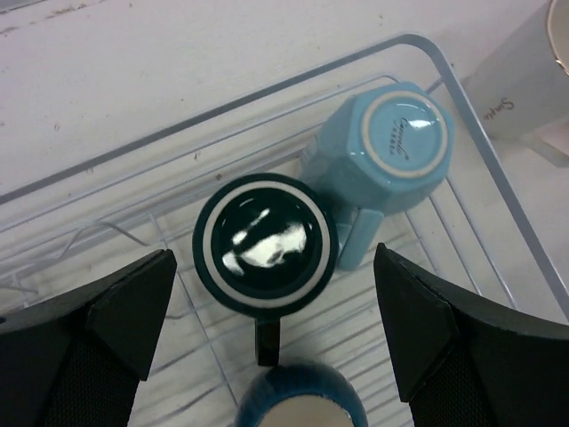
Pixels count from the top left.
Input: If a hook dragged the white mug near (518, 88) horizontally until it reached the nearer side edge of the picture, would it move left or right?
Output: right
Input: Is it wrong to say the white mug near (518, 88) isn't to the right of the dark teal mug near (265, 240)?
Output: yes
